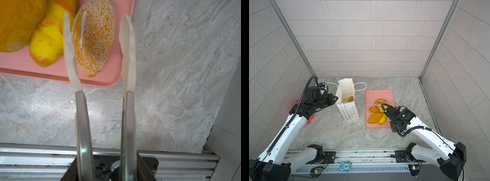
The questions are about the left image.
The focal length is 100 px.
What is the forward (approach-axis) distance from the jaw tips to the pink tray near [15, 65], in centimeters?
about 12.5 centimeters
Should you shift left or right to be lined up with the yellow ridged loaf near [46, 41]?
left
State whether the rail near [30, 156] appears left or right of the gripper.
left
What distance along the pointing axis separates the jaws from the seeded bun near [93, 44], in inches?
about 4.0 inches
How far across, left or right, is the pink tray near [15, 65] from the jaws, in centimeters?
16.1 centimeters left
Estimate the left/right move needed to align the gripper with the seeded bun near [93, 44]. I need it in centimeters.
1.8 centimeters left
